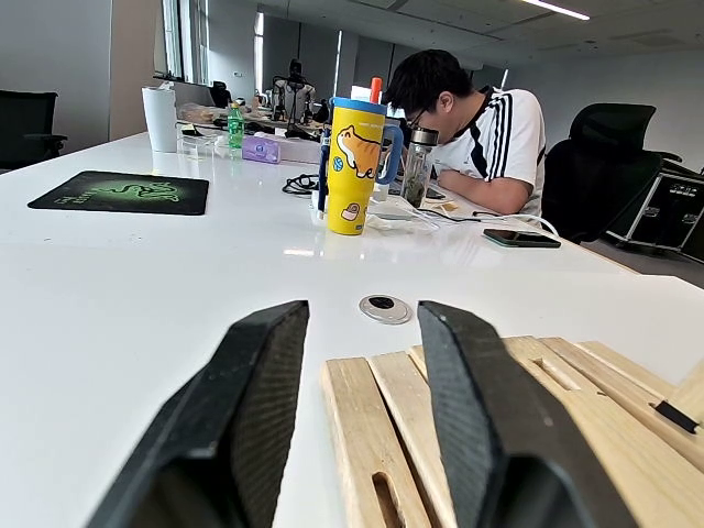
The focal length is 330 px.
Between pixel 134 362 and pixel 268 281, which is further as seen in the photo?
pixel 268 281

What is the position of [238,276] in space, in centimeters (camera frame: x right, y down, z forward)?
(-14.0, -1.2, 38.3)

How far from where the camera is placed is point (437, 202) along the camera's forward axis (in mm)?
917

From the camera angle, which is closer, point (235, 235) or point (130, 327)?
point (130, 327)

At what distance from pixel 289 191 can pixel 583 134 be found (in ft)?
3.590

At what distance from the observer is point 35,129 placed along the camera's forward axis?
1.357 metres

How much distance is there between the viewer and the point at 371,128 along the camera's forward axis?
0.501 metres

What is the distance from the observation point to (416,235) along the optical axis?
24.64 inches

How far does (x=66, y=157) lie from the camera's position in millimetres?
749

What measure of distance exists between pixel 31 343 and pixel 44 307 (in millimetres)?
53

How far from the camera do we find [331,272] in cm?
42.8

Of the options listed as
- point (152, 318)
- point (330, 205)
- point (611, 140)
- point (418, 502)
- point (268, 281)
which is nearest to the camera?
point (418, 502)

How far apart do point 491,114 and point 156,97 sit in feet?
3.180

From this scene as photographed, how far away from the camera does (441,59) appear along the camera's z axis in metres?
0.991

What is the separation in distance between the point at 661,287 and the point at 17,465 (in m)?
0.802

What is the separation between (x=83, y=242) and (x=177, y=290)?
17.3 cm

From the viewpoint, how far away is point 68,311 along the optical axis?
28.3 cm

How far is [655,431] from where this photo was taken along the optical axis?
23.2cm

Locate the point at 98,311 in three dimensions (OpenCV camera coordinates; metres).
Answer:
(-0.226, 0.021, 0.289)

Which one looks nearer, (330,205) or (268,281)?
(268,281)

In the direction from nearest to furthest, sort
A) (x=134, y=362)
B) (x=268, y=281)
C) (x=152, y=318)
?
(x=134, y=362) → (x=152, y=318) → (x=268, y=281)

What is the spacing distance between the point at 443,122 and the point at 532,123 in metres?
0.253

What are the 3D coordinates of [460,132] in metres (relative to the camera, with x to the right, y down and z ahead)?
(0.331, -0.507, 1.090)
